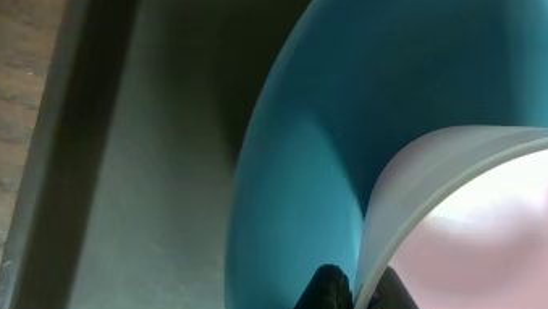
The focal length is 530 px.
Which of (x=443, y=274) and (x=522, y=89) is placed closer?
(x=443, y=274)

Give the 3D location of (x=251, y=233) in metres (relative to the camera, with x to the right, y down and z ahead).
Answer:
(-0.004, 0.017, 0.121)

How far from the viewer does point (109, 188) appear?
0.157 m

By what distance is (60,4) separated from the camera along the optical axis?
0.495 feet

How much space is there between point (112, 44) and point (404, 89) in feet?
0.284

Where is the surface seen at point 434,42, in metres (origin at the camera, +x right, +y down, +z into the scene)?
(0.050, -0.035, 0.156)

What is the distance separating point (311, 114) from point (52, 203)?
3.02 inches

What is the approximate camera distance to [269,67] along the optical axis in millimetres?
161

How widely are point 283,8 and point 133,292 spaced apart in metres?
0.094

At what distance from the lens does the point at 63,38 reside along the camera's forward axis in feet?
0.496

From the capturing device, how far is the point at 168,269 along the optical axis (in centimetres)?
16.2

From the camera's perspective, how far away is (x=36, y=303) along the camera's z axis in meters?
0.157

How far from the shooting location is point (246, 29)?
0.159 metres

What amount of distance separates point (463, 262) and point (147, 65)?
4.15 inches

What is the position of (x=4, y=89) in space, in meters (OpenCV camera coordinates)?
(-0.072, -0.018, 0.151)

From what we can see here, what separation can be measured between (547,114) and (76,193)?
0.493ft

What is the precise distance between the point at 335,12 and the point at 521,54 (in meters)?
0.081

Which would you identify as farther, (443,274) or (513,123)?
(513,123)

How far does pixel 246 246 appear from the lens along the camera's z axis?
12.0 cm

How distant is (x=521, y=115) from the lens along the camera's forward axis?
0.550 ft
